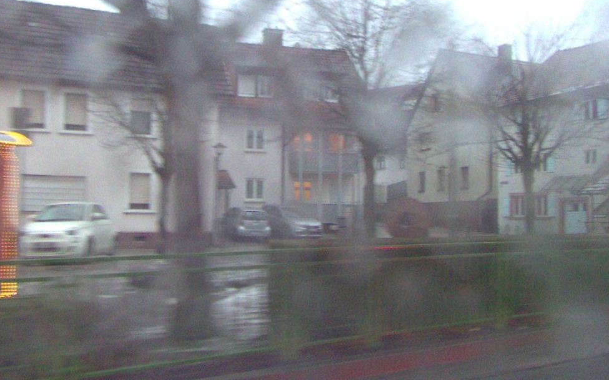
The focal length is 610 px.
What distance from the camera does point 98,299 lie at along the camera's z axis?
796 cm

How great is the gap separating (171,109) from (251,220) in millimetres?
22863

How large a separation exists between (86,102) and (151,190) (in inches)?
167

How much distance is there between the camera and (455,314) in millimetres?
7013

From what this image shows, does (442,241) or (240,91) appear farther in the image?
(240,91)

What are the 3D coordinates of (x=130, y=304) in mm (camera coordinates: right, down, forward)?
(-2371, 1503, 8120)

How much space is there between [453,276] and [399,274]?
2.78 ft

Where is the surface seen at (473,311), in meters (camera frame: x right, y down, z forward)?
(1.83, 1.30, 7.14)

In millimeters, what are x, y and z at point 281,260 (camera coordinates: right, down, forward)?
(-231, 638, 5771)

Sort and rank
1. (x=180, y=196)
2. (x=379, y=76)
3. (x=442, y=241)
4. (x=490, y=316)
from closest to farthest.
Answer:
1. (x=180, y=196)
2. (x=442, y=241)
3. (x=490, y=316)
4. (x=379, y=76)

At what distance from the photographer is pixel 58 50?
690cm

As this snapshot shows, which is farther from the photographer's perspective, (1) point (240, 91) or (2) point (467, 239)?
(1) point (240, 91)

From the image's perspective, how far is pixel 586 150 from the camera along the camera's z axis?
33.3 m

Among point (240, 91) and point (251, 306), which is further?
point (240, 91)

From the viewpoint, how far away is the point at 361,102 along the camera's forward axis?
20.5 metres

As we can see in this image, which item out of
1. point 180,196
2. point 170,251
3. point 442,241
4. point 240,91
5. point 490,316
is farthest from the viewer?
point 240,91

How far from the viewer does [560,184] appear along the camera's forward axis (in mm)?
34338

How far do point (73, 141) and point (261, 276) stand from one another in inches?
756

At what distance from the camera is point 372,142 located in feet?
68.9

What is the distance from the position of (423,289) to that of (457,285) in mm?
544

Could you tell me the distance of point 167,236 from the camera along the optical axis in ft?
19.3

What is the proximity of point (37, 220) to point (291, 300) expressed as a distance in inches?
388

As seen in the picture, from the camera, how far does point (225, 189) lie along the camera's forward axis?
111ft
